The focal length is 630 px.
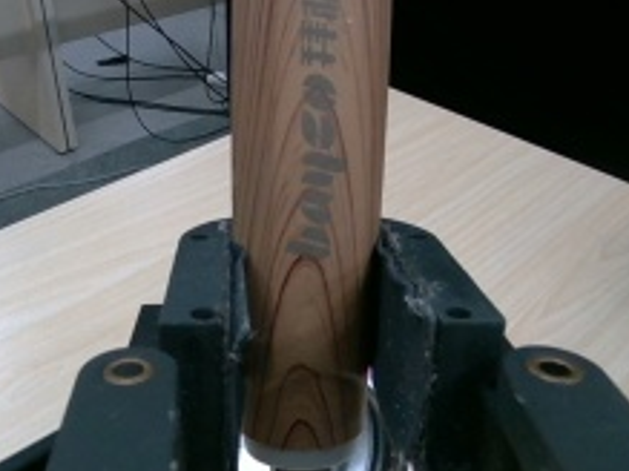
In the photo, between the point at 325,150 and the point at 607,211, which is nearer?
the point at 325,150

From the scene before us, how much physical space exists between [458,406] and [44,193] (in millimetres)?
1795

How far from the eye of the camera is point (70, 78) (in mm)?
2290

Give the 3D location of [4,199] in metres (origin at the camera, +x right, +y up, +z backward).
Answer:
(-0.860, 0.100, -1.648)

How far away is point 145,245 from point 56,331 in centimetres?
10.6

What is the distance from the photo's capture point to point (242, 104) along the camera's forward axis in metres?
0.095

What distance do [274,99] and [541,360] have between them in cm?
5.0

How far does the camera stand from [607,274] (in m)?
0.510

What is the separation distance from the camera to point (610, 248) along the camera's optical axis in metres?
0.537

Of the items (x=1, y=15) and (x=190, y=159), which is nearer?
(x=190, y=159)

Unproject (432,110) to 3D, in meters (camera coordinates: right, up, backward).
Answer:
(0.131, 0.142, -0.721)

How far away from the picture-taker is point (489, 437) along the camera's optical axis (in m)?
0.079

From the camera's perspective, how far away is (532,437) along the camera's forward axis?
0.214 ft

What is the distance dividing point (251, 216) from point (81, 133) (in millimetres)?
2042

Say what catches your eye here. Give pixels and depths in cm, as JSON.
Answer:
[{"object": "handle", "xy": [308, 142], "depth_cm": 9.2}]

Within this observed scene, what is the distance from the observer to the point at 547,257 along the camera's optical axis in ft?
1.711

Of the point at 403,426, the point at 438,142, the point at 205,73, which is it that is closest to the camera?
the point at 403,426

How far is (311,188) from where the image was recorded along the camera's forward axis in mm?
93
